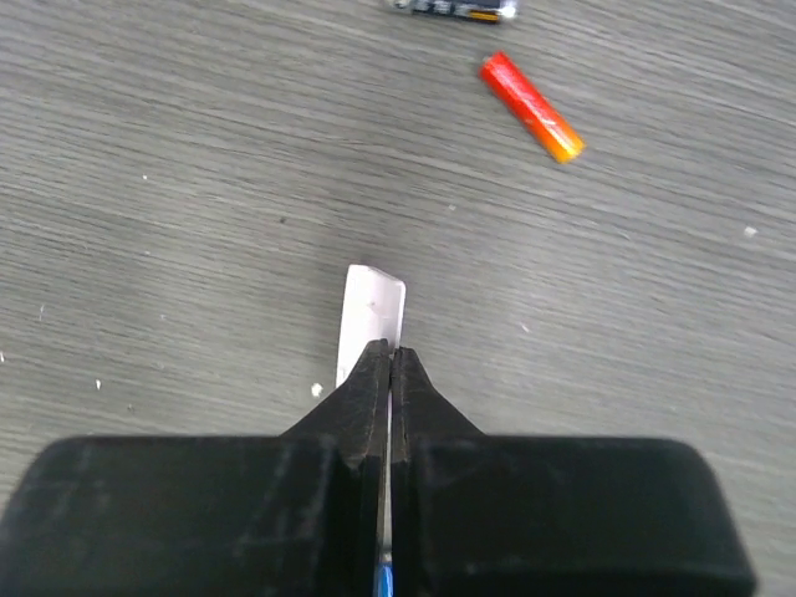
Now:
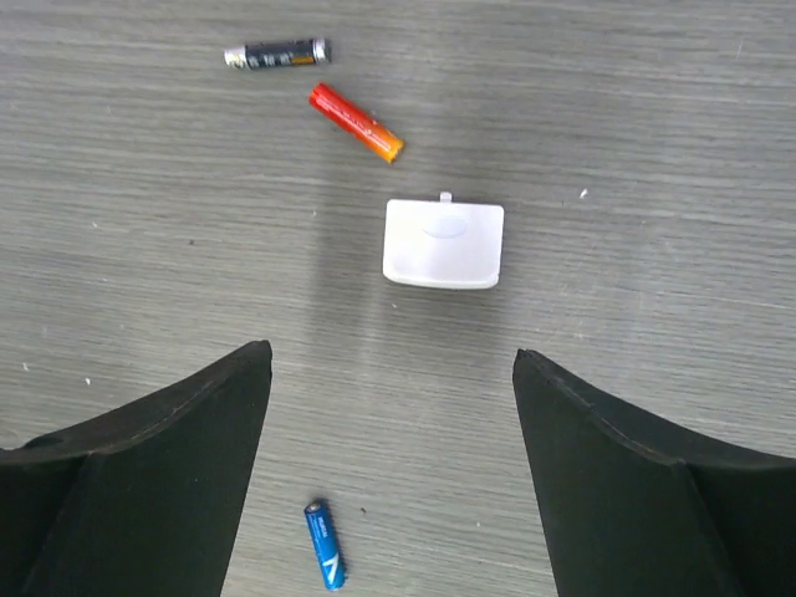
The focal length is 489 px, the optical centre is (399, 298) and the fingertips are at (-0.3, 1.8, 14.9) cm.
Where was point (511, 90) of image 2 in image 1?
[701, 103]
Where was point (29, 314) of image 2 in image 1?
[20, 285]
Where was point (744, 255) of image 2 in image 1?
out of view
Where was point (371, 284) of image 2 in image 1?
[503, 300]
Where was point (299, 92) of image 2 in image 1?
[460, 55]
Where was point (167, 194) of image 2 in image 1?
[258, 152]
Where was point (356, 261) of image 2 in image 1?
[491, 272]
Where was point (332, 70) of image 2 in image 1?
[507, 36]
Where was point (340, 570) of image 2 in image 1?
out of view
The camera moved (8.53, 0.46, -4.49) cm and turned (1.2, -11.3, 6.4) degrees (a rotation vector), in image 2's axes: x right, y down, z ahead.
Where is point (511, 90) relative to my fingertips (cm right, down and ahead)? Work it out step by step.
Match in image 1: (701, 103)
Lens distortion: small
Without the rotation = (701, 103) rotated by (-1.2, 11.3, -6.4) degrees = (822, 43)
Parallax in x = 822 - 511 = 311 px
Pixels from centre = 822 - 399 = 423 px
Depth = (focal length * move right - pixels from centre * move ahead) / parallax = (489 * 8.53 - 423 * (-4.49)) / 311 = (4171.17 - (-1899.27)) / 311 = 6070.44 / 311 = 19.5 cm
Right of the camera = (x - centre x) * depth / focal length = (511 - 399) * 19.5 / 489 = 4.5 cm
Down from the camera = (y - centre y) * depth / focal length = (90 - 298) * 19.5 / 489 = -8.3 cm
From the fingertips = (right, down, depth) - fingertips = (4.5, -8.3, 19.5) - (-0.3, 1.8, 14.9) = (4.8, -10.1, 4.6) cm
Between the fingers? no
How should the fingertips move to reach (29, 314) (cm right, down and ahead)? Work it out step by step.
Match in image 1: (20, 285)
Lens distortion: small
Without the rotation = (20, 285) rotated by (-1.2, 11.3, -6.4) degrees = (156, 329)
Parallax in x = 156 - 29 = 127 px
Pixels from centre = 156 - 399 = -243 px
Depth = (focal length * move right - pixels from centre * move ahead) / parallax = (489 * 8.53 - (-243) * (-4.49)) / 127 = (4171.17 - 1091.07) / 127 = 3080.1 / 127 = 24.3 cm
Right of the camera: about -18.7 cm
Down from the camera: about 0.8 cm
From the fingertips = (right, down, depth) - fingertips = (-18.7, 0.8, 24.3) - (-0.3, 1.8, 14.9) = (-18.4, -1.0, 9.4) cm
Between the fingers? no
